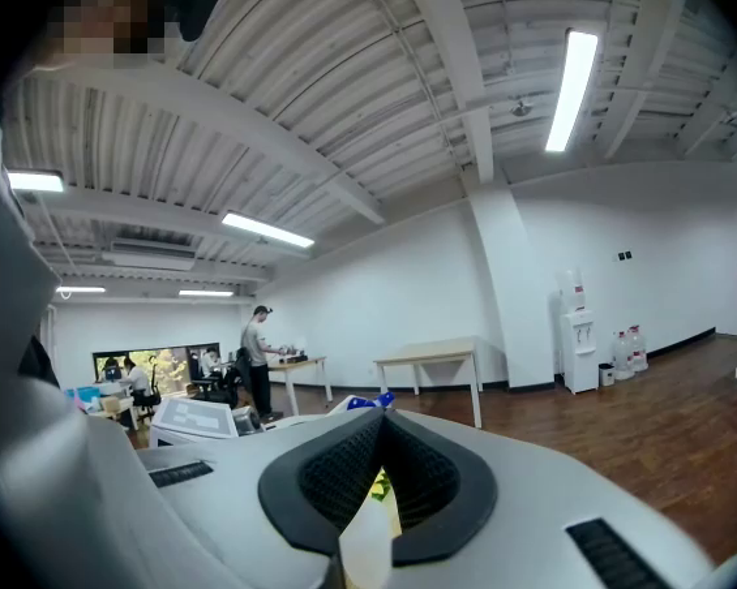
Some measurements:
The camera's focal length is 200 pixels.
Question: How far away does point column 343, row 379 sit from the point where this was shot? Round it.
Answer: Maybe 3.61 m.

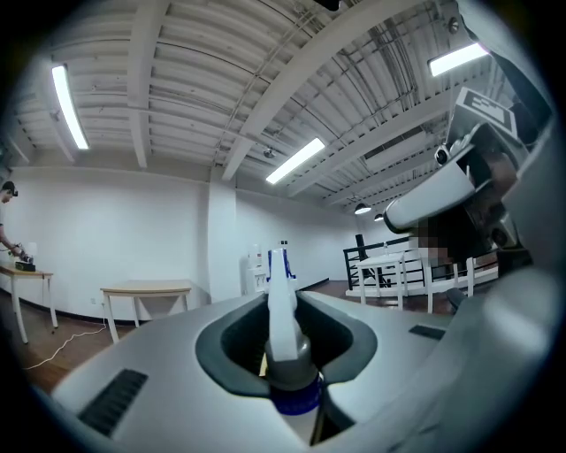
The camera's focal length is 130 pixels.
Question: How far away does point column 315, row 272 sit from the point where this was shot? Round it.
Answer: Maybe 3.88 m.

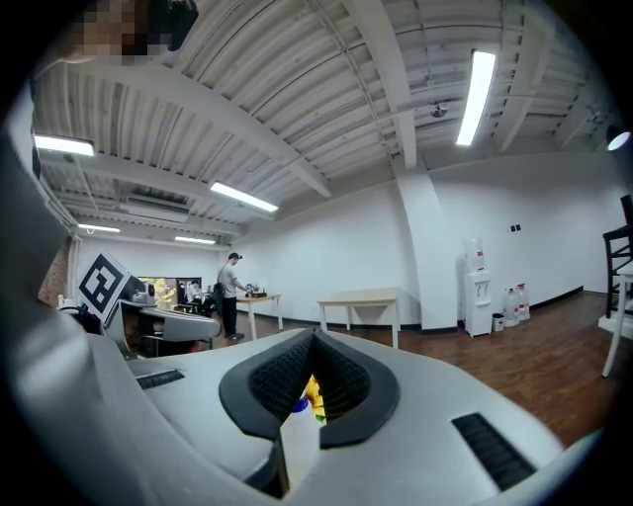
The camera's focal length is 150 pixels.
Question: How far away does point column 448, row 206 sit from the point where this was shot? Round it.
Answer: Maybe 1.98 m.

